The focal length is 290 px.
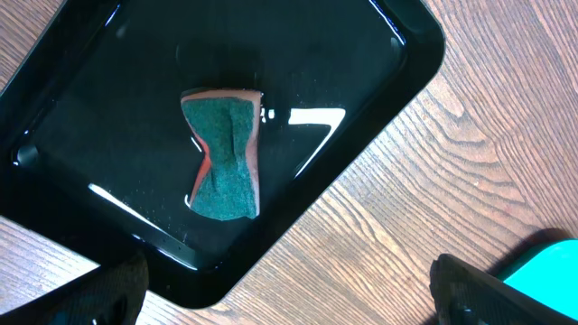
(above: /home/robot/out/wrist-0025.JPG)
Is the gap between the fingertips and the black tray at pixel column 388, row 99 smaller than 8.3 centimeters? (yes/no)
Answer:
No
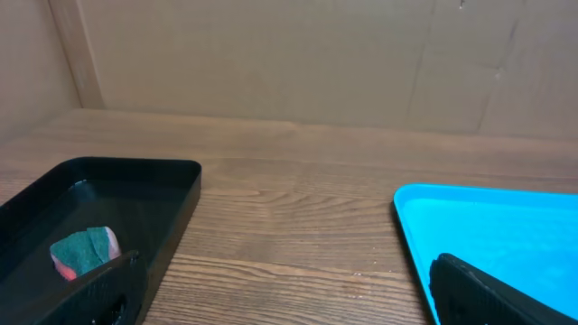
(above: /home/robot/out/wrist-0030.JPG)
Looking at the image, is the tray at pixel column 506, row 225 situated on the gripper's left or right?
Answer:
right
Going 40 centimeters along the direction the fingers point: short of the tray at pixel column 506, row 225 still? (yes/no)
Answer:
No
